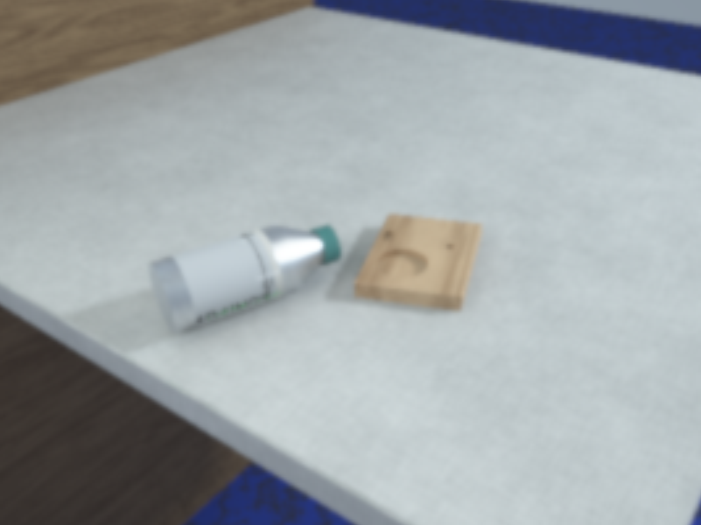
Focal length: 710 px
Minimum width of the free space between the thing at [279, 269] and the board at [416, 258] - 1.8cm
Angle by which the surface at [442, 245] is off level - 0 degrees
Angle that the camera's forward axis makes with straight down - 57 degrees
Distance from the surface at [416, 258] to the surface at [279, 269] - 11.9cm
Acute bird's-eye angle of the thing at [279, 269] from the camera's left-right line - 29 degrees
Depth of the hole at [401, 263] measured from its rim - 0.6cm
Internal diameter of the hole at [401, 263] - 4.1cm
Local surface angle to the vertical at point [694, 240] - 90 degrees
